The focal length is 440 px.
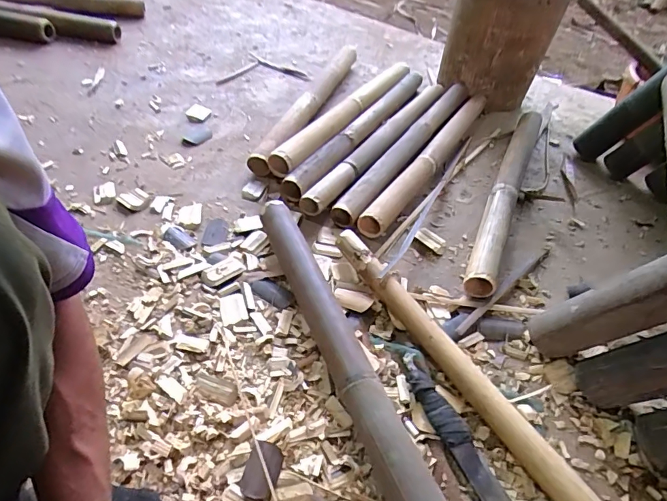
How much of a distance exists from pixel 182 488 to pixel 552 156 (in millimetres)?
1007

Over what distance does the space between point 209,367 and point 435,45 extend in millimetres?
1318

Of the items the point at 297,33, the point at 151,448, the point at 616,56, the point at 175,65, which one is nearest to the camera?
the point at 151,448

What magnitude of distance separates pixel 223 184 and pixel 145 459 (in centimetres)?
52.6

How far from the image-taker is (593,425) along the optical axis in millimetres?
586

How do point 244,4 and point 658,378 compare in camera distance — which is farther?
point 244,4

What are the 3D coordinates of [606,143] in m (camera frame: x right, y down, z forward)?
(0.621, -0.242, 0.999)

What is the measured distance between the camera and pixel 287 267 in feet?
2.258

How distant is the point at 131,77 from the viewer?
1143mm

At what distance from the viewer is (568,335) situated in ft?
1.982

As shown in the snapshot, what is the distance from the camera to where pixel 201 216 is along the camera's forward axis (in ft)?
2.615

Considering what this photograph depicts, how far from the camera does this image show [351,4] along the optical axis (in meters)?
2.105

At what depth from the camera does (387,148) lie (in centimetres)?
95.4

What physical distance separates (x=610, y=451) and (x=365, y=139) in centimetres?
70.7

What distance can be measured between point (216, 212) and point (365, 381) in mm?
443

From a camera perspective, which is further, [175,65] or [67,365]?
[175,65]

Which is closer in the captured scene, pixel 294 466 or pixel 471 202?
pixel 294 466

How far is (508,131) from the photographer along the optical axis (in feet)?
3.567

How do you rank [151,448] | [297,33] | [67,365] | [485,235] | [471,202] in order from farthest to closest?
[297,33] → [471,202] → [485,235] → [151,448] → [67,365]

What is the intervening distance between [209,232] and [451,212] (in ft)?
1.533

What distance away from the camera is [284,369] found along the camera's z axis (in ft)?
1.981

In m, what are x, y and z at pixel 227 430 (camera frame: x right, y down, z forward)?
(-0.130, 0.221, 0.539)

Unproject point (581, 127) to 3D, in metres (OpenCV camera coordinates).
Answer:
(0.644, -0.319, 1.141)
